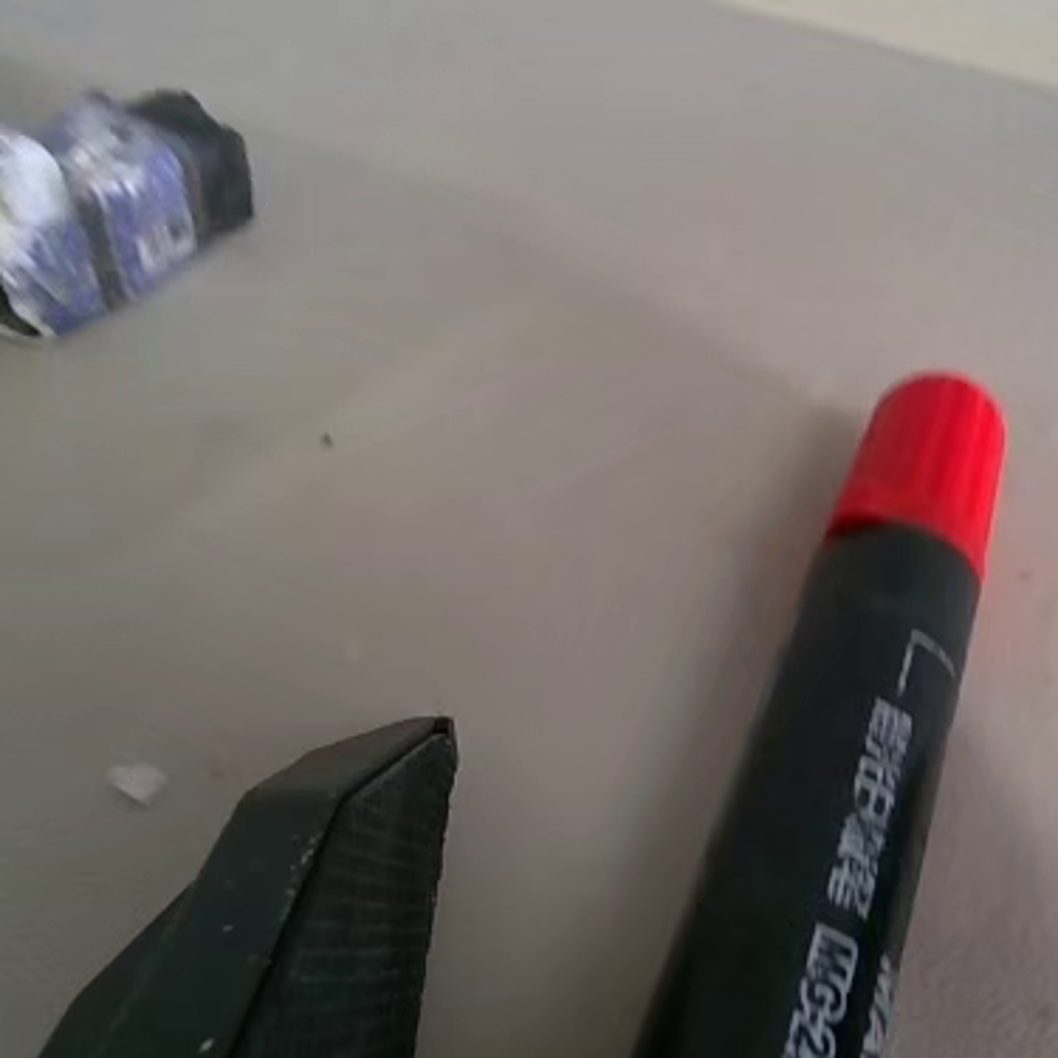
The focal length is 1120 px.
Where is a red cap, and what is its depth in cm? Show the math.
Position in the image: (932, 450)
Endpoints: (860, 444), (998, 486)
Size in the image = sqrt((998 - 860)**2 + (486 - 444)**2) = 144 px
Actual size ~ 1.6 cm
Depth = focal length * actual size / size in the image = 1120 * 1.6 / 144 = 12.4 cm
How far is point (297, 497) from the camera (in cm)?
13.2
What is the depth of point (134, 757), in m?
0.107
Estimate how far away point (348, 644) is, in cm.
11.9
